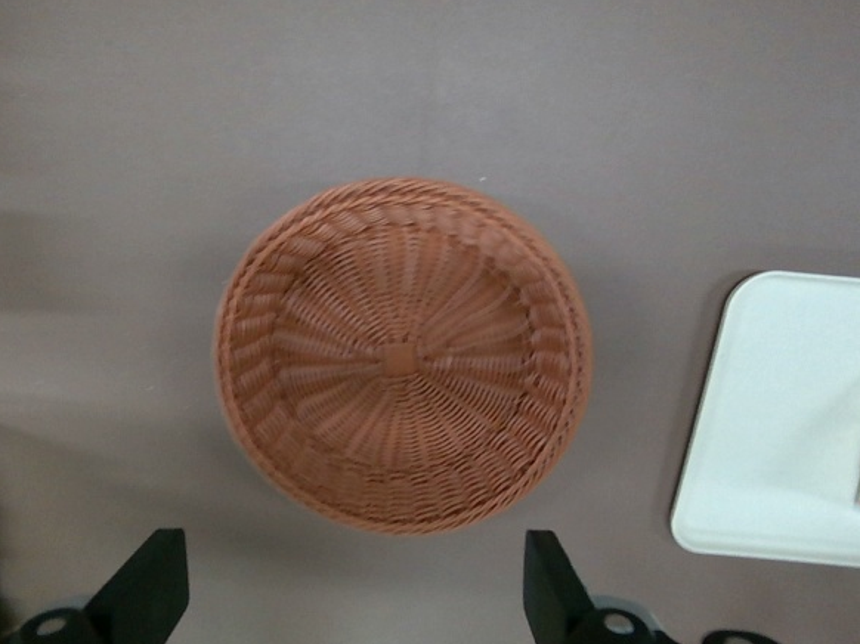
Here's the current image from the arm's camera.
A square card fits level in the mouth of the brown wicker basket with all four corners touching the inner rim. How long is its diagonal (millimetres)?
275
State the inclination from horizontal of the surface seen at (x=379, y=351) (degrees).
1
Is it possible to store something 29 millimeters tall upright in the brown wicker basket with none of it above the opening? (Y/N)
Y
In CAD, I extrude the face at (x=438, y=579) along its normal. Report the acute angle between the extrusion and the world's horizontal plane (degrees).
90
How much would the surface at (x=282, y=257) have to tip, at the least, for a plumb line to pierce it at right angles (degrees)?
59
